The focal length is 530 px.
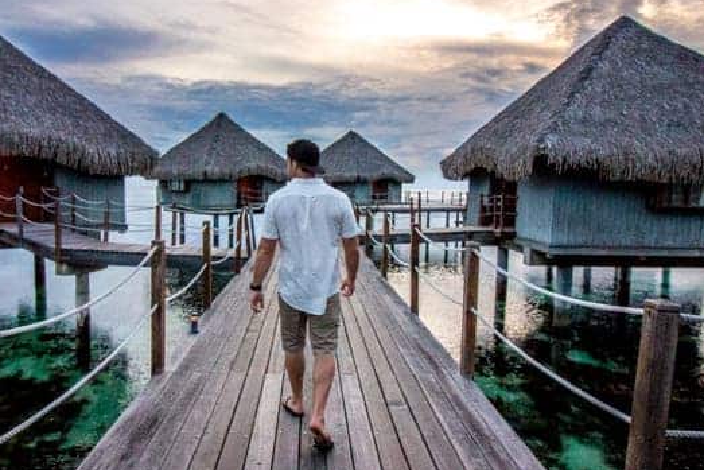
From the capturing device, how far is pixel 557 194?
12065 mm

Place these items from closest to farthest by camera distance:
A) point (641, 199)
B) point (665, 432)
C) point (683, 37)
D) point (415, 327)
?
point (665, 432) < point (415, 327) < point (641, 199) < point (683, 37)

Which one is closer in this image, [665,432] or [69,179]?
[665,432]

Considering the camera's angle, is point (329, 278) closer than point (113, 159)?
Yes

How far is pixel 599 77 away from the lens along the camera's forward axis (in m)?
12.8

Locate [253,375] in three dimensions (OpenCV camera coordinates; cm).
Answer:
(-83, 118, 441)

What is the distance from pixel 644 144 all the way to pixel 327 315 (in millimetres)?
10507

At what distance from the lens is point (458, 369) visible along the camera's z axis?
185 inches

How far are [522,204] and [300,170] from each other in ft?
37.8

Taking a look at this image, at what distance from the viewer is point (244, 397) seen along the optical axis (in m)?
3.90

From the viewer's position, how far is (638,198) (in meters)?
12.2

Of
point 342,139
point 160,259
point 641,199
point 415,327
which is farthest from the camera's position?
point 342,139

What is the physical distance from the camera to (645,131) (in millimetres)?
11792

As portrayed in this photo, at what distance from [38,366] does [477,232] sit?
1131cm

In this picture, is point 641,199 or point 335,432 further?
point 641,199

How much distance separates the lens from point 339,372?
451 centimetres

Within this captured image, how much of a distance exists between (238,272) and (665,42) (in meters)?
12.1

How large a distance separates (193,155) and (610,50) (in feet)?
55.1

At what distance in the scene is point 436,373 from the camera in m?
4.57

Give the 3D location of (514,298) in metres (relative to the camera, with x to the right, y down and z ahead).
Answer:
(5.30, 2.10, 17.94)

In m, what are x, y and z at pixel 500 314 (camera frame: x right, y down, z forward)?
(4.19, 2.29, 15.57)

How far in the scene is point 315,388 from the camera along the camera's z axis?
3.20m

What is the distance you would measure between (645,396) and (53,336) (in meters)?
13.4
